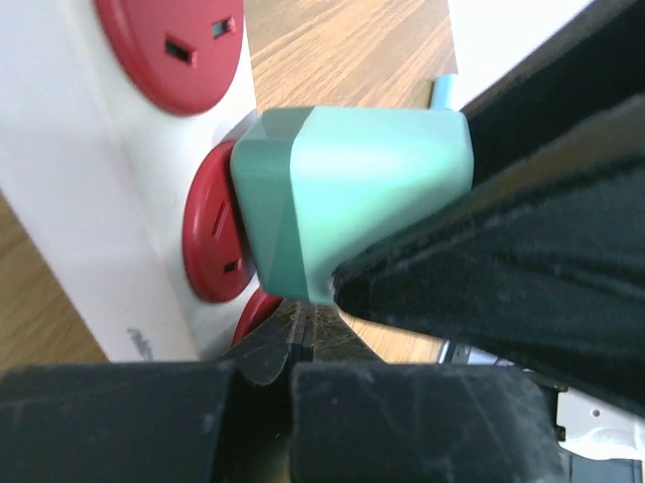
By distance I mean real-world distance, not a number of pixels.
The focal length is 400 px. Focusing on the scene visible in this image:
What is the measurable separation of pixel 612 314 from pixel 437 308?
0.090ft

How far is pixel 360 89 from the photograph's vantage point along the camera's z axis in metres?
0.29

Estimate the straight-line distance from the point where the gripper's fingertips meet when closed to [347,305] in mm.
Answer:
71

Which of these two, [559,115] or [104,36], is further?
[559,115]

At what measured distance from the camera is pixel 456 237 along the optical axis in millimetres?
62

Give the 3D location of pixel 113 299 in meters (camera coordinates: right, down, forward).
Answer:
(-0.043, 0.011, 0.079)

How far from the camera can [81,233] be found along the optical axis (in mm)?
70

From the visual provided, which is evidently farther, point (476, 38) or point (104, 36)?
point (476, 38)

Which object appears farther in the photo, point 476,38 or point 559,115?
point 476,38

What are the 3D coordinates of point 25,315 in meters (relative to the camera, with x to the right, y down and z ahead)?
(-0.093, 0.021, 0.120)

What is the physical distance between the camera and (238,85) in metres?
0.08

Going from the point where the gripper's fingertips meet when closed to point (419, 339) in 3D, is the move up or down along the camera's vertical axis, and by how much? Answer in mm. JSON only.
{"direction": "down", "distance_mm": 81}

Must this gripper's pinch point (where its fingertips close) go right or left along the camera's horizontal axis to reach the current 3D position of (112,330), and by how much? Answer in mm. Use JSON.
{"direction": "left", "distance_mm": 41}

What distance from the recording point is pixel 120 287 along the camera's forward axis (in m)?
0.08

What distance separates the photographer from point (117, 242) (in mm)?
70

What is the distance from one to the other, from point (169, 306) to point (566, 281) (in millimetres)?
71

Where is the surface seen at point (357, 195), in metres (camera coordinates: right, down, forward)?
(0.006, -0.009, 0.071)

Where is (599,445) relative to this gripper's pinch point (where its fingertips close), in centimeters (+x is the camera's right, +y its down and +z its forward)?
(24.9, 16.0, 19.8)

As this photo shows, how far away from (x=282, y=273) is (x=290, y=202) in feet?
0.06

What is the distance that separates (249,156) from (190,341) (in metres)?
0.04

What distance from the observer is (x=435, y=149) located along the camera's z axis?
68 millimetres

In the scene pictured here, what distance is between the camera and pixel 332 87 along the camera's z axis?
25.7cm

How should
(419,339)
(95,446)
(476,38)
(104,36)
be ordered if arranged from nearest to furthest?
(95,446) → (104,36) → (419,339) → (476,38)

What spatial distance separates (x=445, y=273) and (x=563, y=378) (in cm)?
3.0

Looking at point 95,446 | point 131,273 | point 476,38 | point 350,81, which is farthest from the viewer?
point 476,38

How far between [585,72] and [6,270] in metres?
0.15

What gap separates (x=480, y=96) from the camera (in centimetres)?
8.6
